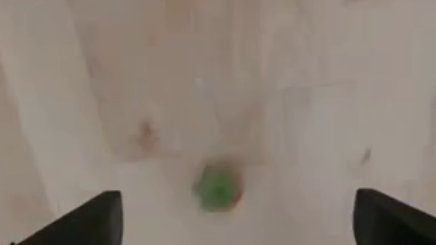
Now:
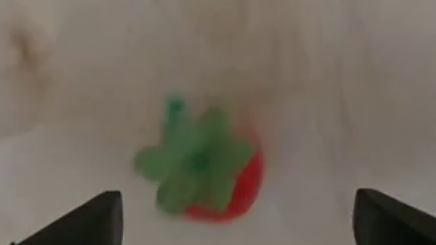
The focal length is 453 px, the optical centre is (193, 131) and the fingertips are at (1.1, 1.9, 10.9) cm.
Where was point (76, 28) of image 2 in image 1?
[174, 127]
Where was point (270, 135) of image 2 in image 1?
[248, 182]
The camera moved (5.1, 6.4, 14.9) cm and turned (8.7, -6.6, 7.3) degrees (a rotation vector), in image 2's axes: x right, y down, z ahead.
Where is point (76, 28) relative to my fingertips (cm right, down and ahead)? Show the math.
In image 1: (174, 127)
Lens distortion: small
Corrected for the turn = (174, 127) rotated by (-8.7, 6.6, -7.3) degrees = (230, 195)
Disparity in y = 195 − 28 = 167 px
Pixels from centre = 195 − 131 = 64 px
Depth = (focal length × move down − pixels from centre × move ahead) / disparity = (453 × 6.4 − 64 × 14.9) / 167 = (2899.2 − 953.6) / 167 = 1945.6 / 167 = 11.7 cm
Right of the camera = (x − centre x) × depth / focal length = (76 − 193) × 11.7 / 453 = -3.0 cm
Down from the camera = (y − centre y) × depth / focal length = (28 − 131) × 11.7 / 453 = -2.7 cm
From the fingertips = (right, down, depth) − fingertips = (-3.0, -2.7, 11.7) − (1.1, 1.9, 10.9) = (-4.1, -4.6, 0.8) cm
Between the fingers? no
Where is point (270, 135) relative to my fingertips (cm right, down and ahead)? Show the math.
In image 1: (248, 182)
Lens distortion: small
Corrected for the turn = (248, 182) rotated by (-8.7, 6.6, -7.3) degrees = (315, 244)
Disparity in y = 244 − 135 = 109 px
Pixels from centre = 244 − 131 = 113 px
Depth = (focal length × move down − pixels from centre × move ahead) / disparity = (453 × 6.4 − 113 × 14.9) / 109 = (2899.2 − 1683.7) / 109 = 1215.5 / 109 = 11.2 cm
Right of the camera = (x − centre x) × depth / focal length = (270 − 193) × 11.2 / 453 = 1.9 cm
Down from the camera = (y − centre y) × depth / focal length = (135 − 131) × 11.2 / 453 = 0.1 cm
From the fingertips = (right, down, depth) − fingertips = (1.9, 0.1, 11.2) − (1.1, 1.9, 10.9) = (0.8, -1.8, 0.3) cm
Between the fingers? maybe
